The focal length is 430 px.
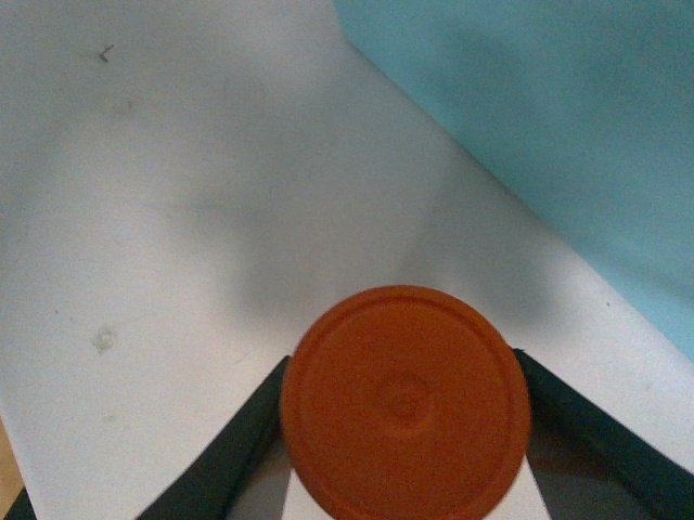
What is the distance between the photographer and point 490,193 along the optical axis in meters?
0.184

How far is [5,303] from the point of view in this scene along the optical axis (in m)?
0.189

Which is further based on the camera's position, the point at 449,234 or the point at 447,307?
the point at 449,234

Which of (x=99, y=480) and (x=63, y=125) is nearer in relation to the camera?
(x=99, y=480)

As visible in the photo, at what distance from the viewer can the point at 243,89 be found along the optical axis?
20.4cm

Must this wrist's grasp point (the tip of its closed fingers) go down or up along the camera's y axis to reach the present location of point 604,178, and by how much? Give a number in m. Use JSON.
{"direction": "up", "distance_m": 0.046}

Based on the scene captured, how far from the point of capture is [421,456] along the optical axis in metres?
0.074

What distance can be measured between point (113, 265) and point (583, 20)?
0.189 m

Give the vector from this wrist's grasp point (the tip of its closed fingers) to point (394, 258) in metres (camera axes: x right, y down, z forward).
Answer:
(0.011, -0.025, 0.078)

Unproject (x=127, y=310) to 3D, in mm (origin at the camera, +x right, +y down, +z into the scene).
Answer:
(-94, 19, 184)

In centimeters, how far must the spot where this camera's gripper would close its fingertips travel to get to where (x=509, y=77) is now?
8.6

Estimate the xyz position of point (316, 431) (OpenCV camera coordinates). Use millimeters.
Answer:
(-6, 29, 76)

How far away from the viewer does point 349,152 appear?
0.639 feet

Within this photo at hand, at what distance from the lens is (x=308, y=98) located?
202 mm

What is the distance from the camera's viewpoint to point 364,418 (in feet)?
0.251

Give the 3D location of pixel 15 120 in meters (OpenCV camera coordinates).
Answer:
(-0.167, -0.073, 0.215)

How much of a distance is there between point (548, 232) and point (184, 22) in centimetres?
20.4

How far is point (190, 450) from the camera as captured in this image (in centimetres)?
16.5

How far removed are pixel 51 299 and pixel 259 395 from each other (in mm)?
158

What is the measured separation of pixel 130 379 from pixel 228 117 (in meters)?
0.123

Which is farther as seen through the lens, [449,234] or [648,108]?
[449,234]

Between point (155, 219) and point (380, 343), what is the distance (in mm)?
149

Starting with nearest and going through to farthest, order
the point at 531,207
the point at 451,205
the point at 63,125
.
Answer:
the point at 531,207, the point at 451,205, the point at 63,125

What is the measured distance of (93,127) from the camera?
0.682 feet

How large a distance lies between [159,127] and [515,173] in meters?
0.160

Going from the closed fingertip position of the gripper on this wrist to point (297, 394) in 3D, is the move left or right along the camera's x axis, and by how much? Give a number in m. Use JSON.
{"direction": "left", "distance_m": 0.017}

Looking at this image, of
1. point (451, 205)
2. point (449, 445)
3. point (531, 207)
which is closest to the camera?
point (449, 445)
